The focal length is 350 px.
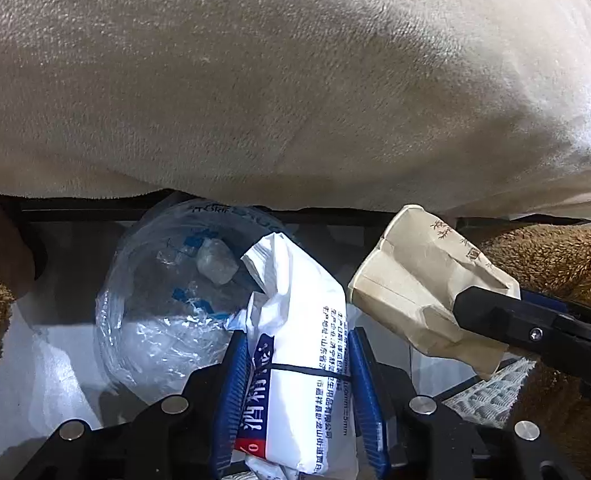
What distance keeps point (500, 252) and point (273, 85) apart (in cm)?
32.4

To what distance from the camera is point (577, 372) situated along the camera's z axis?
8.5 cm

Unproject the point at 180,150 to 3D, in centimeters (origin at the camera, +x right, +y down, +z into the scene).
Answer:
(-5.1, -4.0, 14.6)

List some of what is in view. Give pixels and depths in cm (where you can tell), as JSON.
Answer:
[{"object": "cream blanket", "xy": [242, 45], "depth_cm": 9.6}, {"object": "white wrapper", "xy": [294, 363], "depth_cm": 9.9}, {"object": "clear plastic bag", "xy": [162, 312]}]

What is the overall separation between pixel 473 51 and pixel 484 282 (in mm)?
102

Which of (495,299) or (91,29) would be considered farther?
(495,299)

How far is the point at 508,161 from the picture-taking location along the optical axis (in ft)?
0.634

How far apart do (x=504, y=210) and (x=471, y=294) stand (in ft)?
0.689

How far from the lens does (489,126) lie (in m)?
0.152

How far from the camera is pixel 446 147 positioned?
168 mm

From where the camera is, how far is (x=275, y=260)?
0.113 m

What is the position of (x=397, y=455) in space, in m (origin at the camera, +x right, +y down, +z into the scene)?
(0.022, 0.046, 0.063)

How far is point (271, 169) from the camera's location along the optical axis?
175 millimetres

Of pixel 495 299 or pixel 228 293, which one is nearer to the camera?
pixel 495 299

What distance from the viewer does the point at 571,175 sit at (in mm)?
226

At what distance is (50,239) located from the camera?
0.404 metres

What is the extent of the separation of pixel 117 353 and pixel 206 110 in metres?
0.270

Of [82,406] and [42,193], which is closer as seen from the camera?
[42,193]
